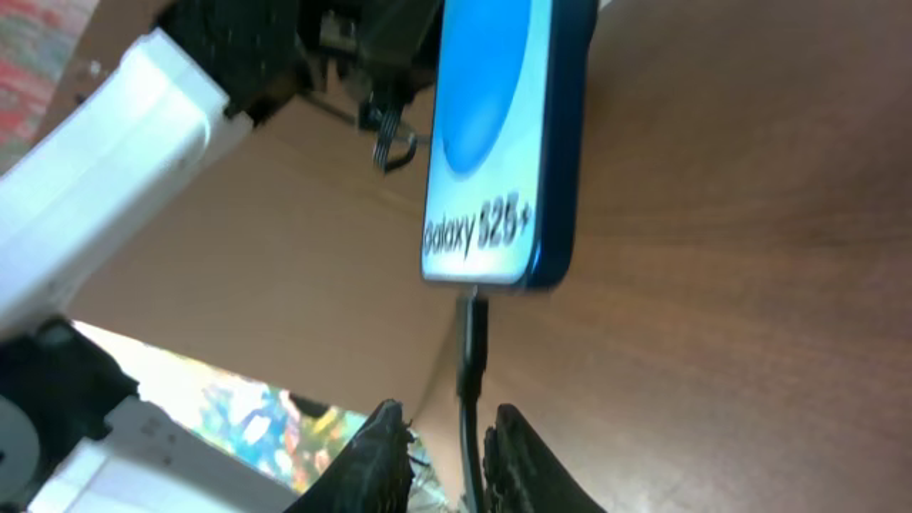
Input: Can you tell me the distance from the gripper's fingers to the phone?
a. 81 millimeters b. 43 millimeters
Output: a
